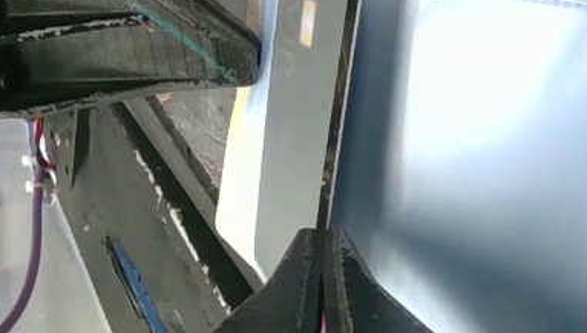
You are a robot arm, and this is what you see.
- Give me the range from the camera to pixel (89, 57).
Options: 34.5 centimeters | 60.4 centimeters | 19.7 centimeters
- 19.7 centimeters
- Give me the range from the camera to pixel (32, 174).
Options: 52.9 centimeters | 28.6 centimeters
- 52.9 centimeters
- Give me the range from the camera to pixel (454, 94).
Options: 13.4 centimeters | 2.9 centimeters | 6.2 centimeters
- 13.4 centimeters
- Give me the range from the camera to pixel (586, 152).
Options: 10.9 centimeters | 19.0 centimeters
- 10.9 centimeters
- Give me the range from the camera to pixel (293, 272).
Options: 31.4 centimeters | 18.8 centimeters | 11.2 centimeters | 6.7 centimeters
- 11.2 centimeters
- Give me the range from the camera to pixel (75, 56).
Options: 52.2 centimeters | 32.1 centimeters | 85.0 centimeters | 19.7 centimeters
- 19.7 centimeters
